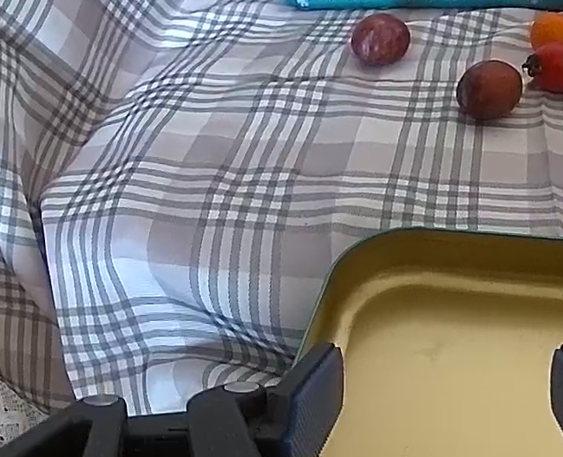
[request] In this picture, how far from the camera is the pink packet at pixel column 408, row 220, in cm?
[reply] Not in frame
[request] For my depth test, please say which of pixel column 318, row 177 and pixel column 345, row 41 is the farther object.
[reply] Pixel column 345, row 41
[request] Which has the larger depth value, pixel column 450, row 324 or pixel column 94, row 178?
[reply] Pixel column 94, row 178
